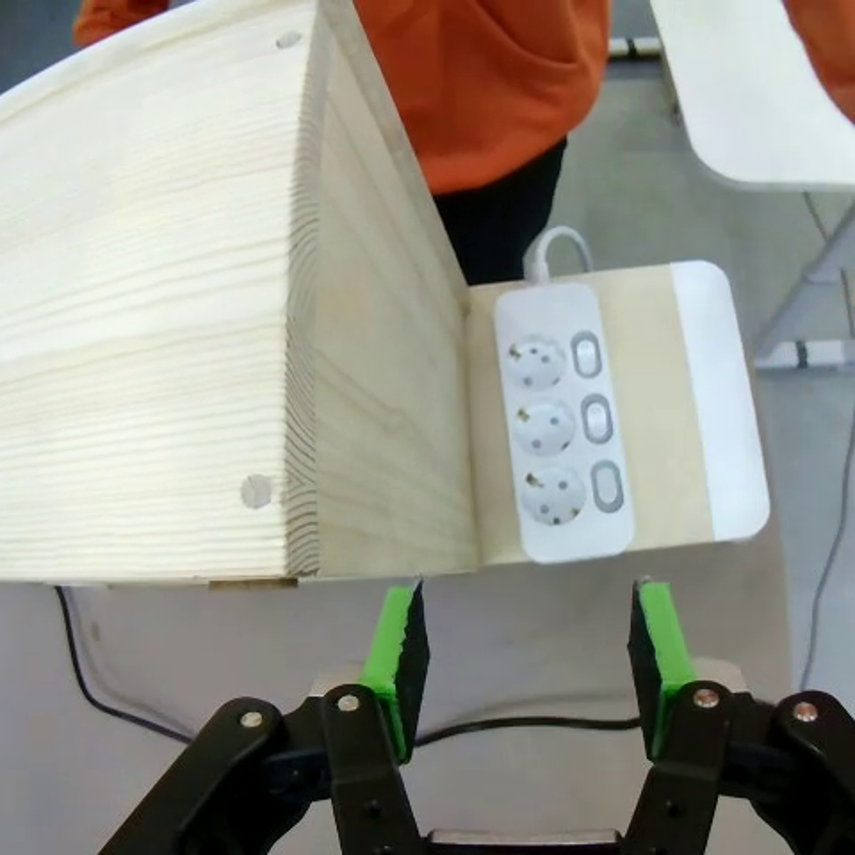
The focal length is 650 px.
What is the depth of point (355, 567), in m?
0.180
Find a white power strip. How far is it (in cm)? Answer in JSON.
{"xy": [561, 414], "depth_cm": 39.6}
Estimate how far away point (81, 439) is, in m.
0.149
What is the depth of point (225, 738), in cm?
9.3
